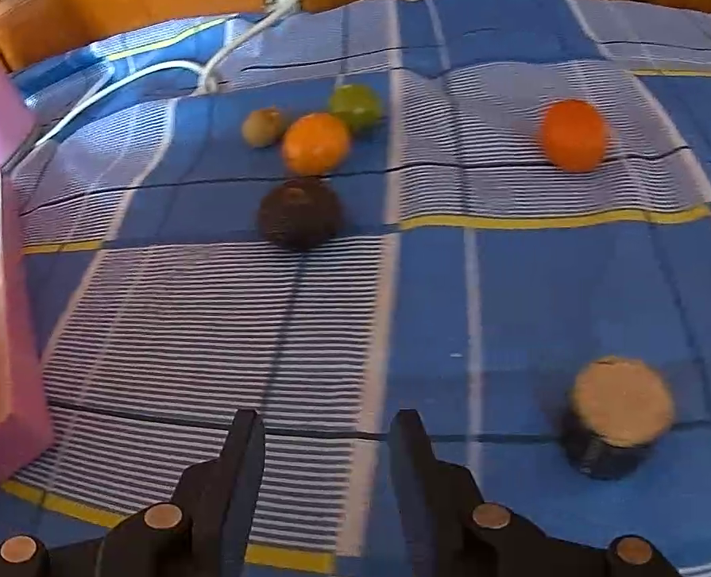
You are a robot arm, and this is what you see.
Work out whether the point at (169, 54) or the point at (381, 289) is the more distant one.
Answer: The point at (169, 54)
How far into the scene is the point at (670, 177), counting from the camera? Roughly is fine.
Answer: Around 22 cm
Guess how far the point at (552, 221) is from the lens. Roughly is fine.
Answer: Around 22 cm
